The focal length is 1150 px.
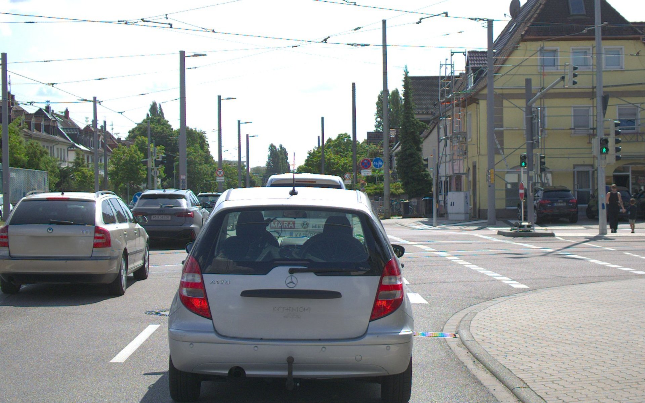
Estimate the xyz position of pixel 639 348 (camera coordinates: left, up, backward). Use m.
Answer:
(-3.09, -1.46, -11.16)

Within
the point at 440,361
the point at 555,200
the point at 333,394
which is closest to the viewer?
the point at 333,394

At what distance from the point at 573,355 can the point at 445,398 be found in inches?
94.9

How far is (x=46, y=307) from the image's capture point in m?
14.8

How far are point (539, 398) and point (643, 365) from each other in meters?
1.82

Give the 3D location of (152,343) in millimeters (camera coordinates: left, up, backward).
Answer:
(1708, -1470, -11685)

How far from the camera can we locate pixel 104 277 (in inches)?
598

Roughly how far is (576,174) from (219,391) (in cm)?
5076

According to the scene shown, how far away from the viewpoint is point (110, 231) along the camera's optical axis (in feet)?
50.0

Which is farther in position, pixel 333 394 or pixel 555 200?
pixel 555 200

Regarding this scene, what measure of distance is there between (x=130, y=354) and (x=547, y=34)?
48.6 m

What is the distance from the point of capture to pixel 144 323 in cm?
1332

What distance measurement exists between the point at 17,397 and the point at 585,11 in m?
53.0

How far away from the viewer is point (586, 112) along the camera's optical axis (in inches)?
2245

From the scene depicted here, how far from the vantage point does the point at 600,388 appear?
896 cm

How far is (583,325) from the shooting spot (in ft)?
43.1

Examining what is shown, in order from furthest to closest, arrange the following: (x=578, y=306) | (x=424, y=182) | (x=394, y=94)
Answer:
(x=424, y=182), (x=394, y=94), (x=578, y=306)

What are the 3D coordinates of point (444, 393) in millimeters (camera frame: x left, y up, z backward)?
(-974, -1531, -9038)

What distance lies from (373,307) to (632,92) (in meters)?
51.8

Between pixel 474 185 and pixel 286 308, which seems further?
pixel 474 185

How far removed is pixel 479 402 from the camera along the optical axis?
8.66 metres

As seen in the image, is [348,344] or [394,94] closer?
[348,344]

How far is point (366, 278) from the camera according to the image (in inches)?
301
